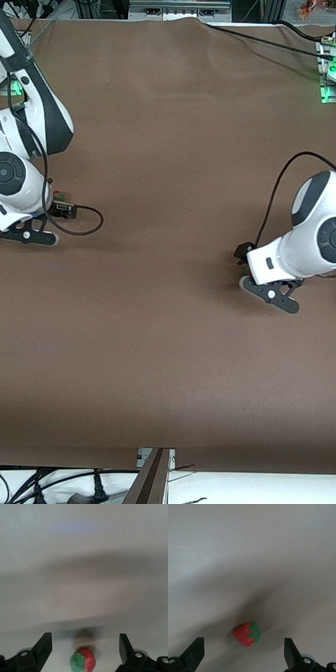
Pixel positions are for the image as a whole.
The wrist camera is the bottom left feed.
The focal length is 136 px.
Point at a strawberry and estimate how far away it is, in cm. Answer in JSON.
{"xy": [83, 660], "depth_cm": 16.7}
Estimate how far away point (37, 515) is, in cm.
13.0
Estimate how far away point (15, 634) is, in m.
0.171
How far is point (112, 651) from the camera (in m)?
0.192
